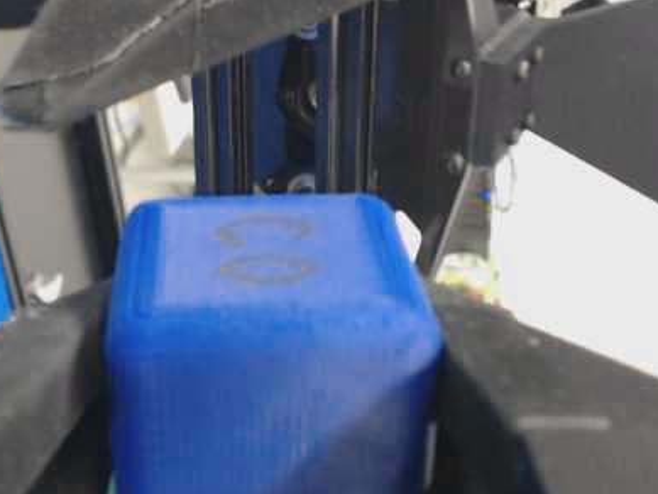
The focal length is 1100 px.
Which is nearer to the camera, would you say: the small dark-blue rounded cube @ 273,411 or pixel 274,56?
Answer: The small dark-blue rounded cube @ 273,411 is nearer.
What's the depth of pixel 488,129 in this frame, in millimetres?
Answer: That's 248 mm.
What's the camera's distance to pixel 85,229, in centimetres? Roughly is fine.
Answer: 80 cm, roughly.
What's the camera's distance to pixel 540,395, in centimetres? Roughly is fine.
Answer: Roughly 10 cm.
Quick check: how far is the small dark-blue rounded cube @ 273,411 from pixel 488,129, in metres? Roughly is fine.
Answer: It comes to 0.15 m.
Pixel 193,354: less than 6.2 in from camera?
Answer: yep
